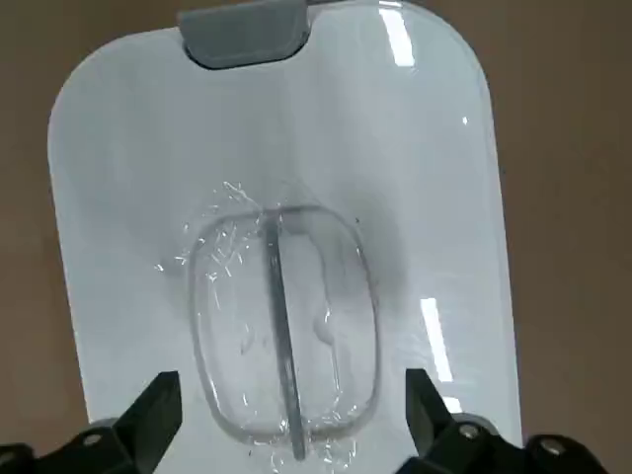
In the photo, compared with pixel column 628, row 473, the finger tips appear higher.
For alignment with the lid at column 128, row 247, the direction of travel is left.
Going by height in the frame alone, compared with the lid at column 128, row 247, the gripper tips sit lower.
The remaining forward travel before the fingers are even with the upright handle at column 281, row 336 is 0.04 m.
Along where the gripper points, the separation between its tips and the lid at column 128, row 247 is 0.05 m.
